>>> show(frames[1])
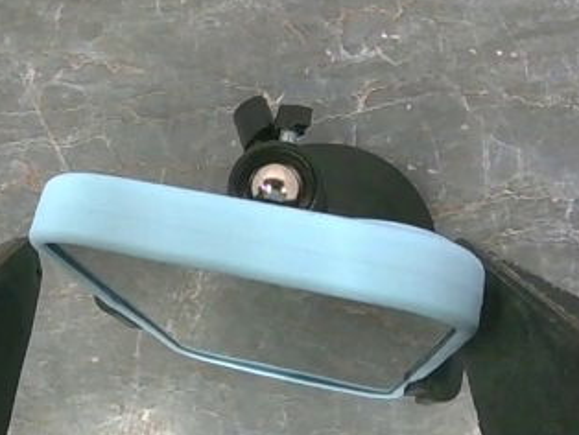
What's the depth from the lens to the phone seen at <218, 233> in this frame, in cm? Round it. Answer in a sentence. The phone seen at <218, 233> appears at a camera distance of 11 cm.
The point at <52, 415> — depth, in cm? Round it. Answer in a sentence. The point at <52, 415> lies at roughly 38 cm from the camera.
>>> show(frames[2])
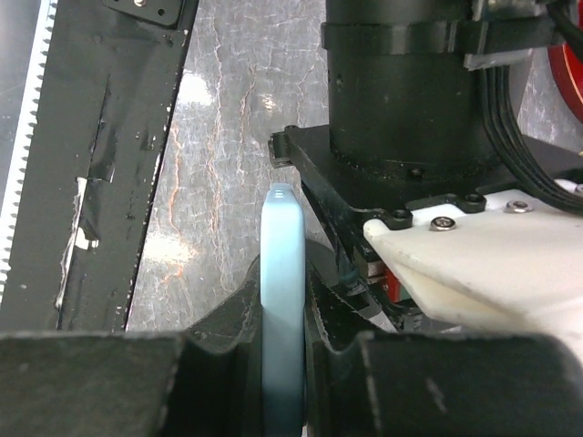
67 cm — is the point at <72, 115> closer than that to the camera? yes
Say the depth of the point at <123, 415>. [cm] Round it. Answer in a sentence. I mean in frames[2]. From the lens, the point at <123, 415> is about 3 cm away.
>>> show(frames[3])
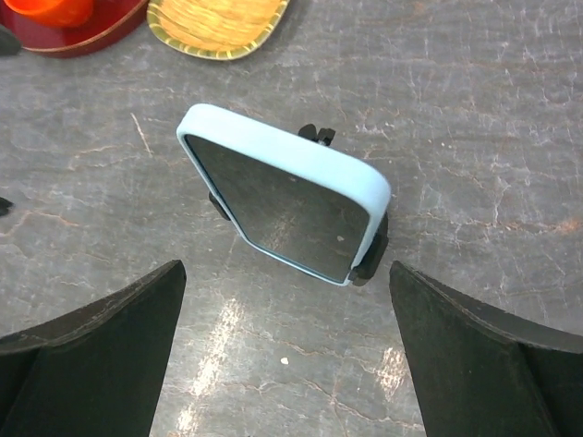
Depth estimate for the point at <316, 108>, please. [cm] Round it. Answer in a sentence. Looking through the camera, the point at <316, 108> is about 40 cm away.
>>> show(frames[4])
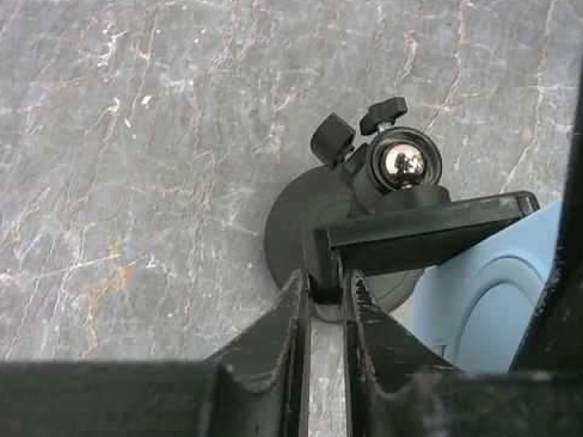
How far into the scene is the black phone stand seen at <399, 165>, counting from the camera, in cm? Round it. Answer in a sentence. The black phone stand seen at <399, 165> lies at roughly 16 cm from the camera.
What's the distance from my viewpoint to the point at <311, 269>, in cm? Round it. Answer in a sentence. The point at <311, 269> has a depth from the camera of 14 cm.
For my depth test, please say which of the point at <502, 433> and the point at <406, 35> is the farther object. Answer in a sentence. Of the point at <502, 433> and the point at <406, 35>, the one with the larger depth is the point at <406, 35>.
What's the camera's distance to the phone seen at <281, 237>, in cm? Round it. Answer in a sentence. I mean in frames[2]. Along the camera's viewing axis, the phone seen at <281, 237> is 9 cm out.
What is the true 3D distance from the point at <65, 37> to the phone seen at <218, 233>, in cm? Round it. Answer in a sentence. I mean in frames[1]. As the crow flies, the point at <65, 37> to the phone seen at <218, 233> is 35 cm.
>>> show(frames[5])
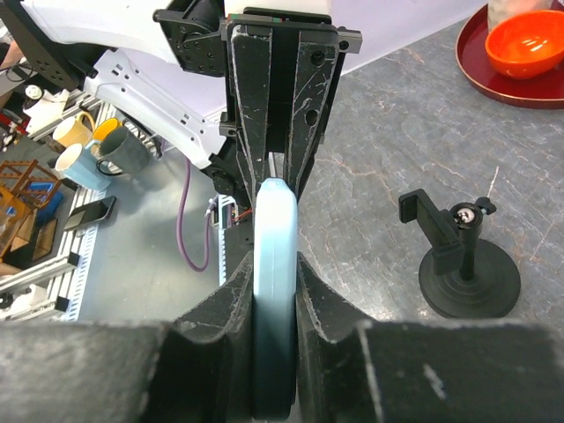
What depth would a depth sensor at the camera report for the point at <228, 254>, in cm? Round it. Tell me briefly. The camera depth at the point at <228, 254> is 61 cm.
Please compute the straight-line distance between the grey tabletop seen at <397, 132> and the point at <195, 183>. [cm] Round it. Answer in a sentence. The Euclidean distance from the grey tabletop seen at <397, 132> to the point at <195, 183> measures 42 cm.
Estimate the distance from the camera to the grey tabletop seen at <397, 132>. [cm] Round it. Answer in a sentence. The z-distance from the camera to the grey tabletop seen at <397, 132> is 59 cm.
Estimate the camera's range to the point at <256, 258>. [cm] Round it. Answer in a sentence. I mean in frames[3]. Relative to the camera, the point at <256, 258> sits at a depth of 38 cm.
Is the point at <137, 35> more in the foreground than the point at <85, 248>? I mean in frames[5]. yes
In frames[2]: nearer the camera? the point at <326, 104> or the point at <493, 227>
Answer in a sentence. Of the two, the point at <326, 104> and the point at <493, 227>, the one nearest the camera is the point at <493, 227>.
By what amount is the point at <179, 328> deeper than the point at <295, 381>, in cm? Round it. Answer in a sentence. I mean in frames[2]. Seen from the camera, the point at <179, 328> lies further off than the point at <295, 381> by about 28 cm.
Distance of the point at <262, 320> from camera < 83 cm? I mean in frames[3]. yes
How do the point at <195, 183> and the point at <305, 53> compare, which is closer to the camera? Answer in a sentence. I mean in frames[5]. Out of the point at <195, 183> and the point at <305, 53>, closest to the camera is the point at <305, 53>.
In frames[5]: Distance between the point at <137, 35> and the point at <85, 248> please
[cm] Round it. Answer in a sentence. The distance of the point at <137, 35> from the point at <85, 248> is about 63 cm.
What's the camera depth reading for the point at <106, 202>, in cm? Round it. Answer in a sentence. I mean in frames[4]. By my estimate, the point at <106, 202> is 35 cm from the camera.
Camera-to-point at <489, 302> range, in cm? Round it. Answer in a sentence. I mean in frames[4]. The range from the camera to the point at <489, 302> is 12 cm.
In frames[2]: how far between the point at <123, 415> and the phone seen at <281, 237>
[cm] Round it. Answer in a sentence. distance from the point at <123, 415> to the phone seen at <281, 237> is roughly 7 cm
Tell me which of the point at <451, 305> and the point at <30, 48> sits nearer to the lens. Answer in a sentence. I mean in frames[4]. When the point at <451, 305> and the point at <30, 48> are compared by distance to the camera, the closer is the point at <451, 305>.
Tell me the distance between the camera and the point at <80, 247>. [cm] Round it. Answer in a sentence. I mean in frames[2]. The point at <80, 247> appears at a camera distance of 34 cm.
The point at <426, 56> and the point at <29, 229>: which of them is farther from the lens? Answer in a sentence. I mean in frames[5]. Of the two, the point at <426, 56> and the point at <29, 229>, the farther is the point at <29, 229>.
